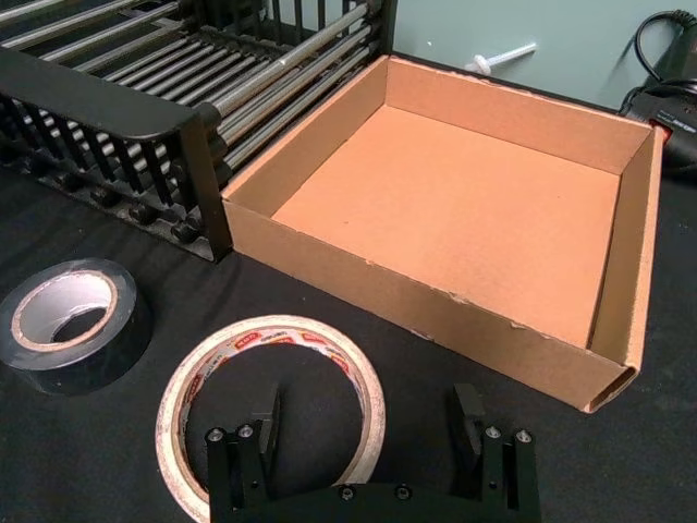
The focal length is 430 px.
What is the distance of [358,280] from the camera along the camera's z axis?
0.669ft

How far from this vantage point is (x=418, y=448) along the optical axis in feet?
0.578

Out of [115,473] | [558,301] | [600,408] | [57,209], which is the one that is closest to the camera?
[115,473]

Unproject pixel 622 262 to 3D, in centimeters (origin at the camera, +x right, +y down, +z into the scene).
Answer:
(14.0, -0.3, 21.9)

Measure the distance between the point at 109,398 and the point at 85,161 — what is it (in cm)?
15.0

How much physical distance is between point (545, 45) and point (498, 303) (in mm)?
274

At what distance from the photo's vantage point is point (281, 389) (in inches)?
7.56

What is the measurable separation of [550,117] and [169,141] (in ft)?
0.840

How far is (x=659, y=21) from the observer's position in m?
0.323

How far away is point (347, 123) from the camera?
1.026ft

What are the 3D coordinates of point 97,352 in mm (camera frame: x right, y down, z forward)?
(-105, 35, 176)

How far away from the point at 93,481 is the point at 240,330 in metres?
0.080

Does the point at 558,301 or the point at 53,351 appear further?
the point at 558,301

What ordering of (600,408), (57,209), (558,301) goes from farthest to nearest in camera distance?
(57,209) > (558,301) > (600,408)

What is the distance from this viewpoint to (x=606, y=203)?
11.13 inches

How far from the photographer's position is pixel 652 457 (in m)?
0.176

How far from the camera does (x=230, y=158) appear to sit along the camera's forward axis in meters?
0.225

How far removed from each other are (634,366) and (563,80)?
0.315 m

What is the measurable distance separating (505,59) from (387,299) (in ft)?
1.000

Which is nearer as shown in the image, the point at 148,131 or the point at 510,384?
the point at 148,131

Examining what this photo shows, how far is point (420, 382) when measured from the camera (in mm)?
195

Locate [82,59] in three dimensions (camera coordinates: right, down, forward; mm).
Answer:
(-217, -168, 342)

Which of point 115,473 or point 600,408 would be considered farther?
point 600,408
